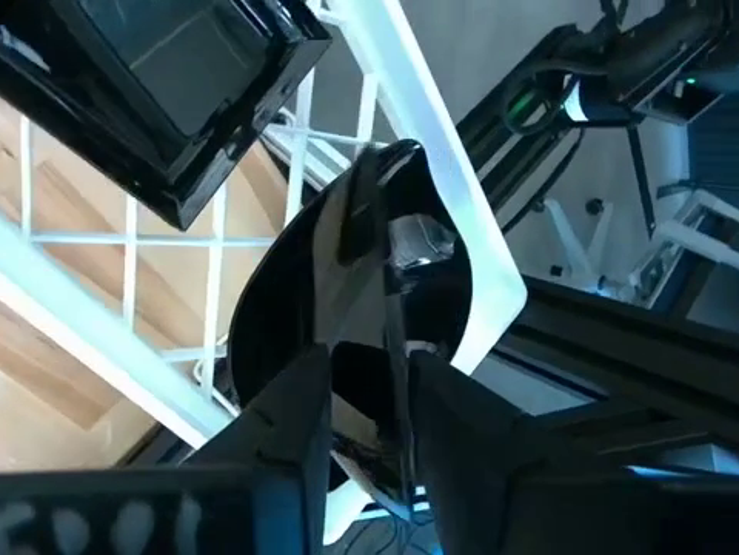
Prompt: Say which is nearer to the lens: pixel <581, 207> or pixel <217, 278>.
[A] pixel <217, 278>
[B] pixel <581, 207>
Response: [A] pixel <217, 278>

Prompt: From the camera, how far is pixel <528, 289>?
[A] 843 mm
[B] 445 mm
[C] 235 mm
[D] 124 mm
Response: [C] 235 mm

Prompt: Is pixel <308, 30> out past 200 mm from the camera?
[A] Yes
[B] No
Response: [B] No

